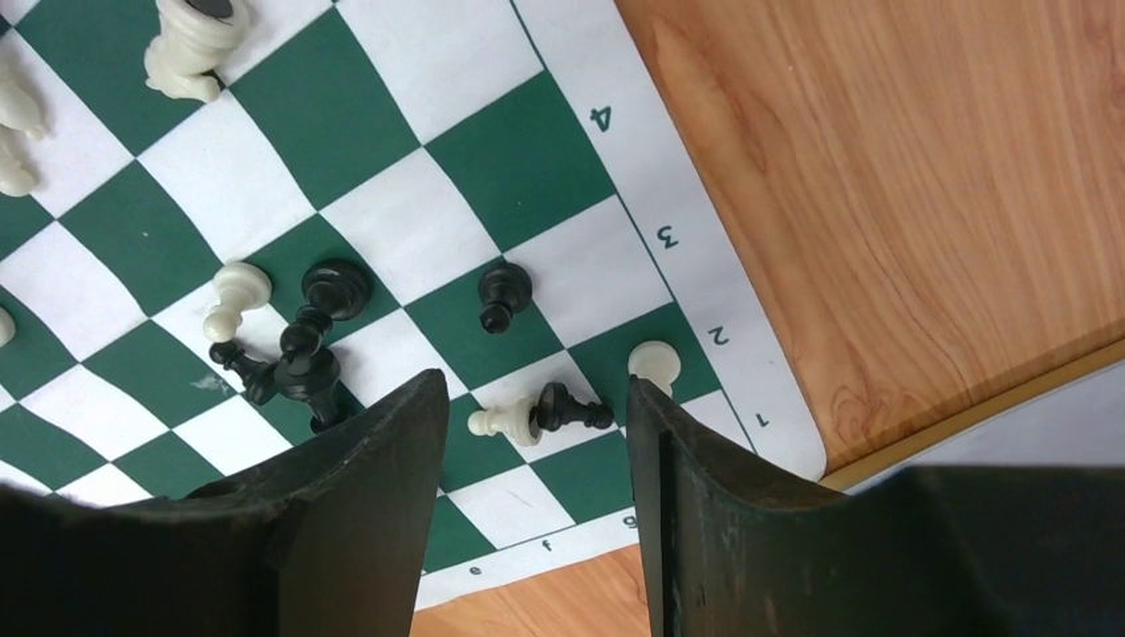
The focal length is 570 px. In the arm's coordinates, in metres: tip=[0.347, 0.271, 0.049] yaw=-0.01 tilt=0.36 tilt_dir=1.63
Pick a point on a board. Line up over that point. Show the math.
Board: at (431, 138)
Where the gripper would land: (541, 325)
Offset right in the picture: about -0.027 m
Offset up in the picture: about 0.057 m
Picture right, in the arm's axes = (cos(yaw), sin(yaw)) = (cos(-0.01), sin(-0.01)) = (1.000, -0.010)
Picture up, in the arm's axes = (-sin(yaw), cos(yaw)) = (0.010, 1.000)
Move = offset right * picture right + offset up * picture up = -0.027 * (1.000, -0.010) + 0.057 * (0.010, 1.000) = (-0.026, 0.057) m
Goal = tip + move = (0.347, 0.271) + (-0.026, 0.057) = (0.321, 0.328) m
Distance to move = sqrt((-0.026)^2 + 0.057^2) = 0.063 m
Lined up before the move (within 0.02 m)? 0.063 >= 0.02, so no
